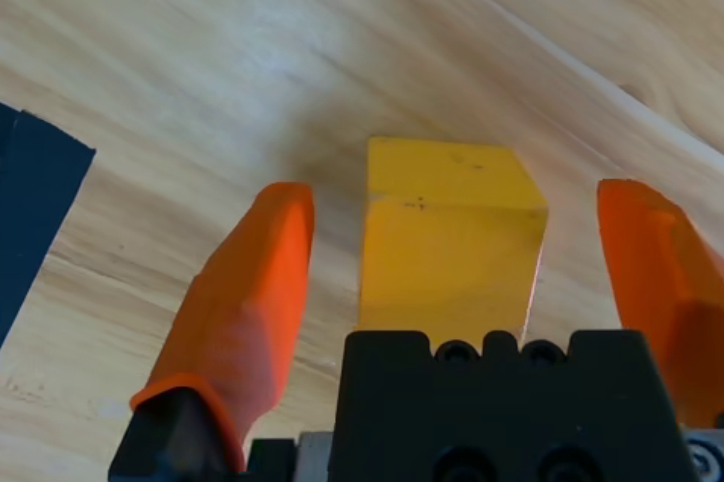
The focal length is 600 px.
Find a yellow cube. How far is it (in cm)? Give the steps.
Location: (448, 232)
Endpoints: (363, 238), (540, 250)
Apparent span = sqrt((540 - 363)**2 + (250 - 238)**2) = 177 px
Real span ~ 3.8 cm
Distance from the camera = focal length * real span / apparent span = 600 * 3.8 / 177 = 12.9 cm
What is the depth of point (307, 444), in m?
0.079
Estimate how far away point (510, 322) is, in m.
0.132
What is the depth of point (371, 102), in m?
0.157
